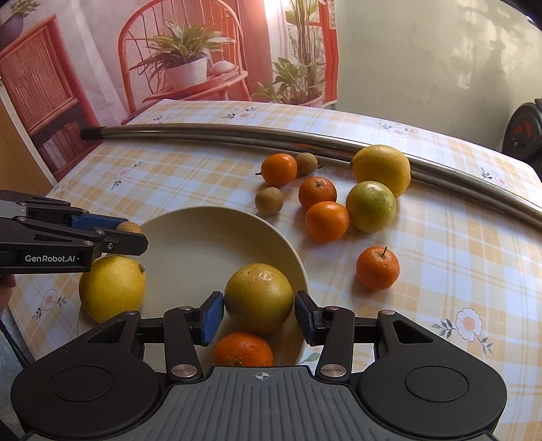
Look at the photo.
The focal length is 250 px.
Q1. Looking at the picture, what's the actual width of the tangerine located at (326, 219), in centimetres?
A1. 3.8

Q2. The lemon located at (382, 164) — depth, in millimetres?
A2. 218

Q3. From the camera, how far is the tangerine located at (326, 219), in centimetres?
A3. 20.7

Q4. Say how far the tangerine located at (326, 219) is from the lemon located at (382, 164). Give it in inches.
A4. 3.4

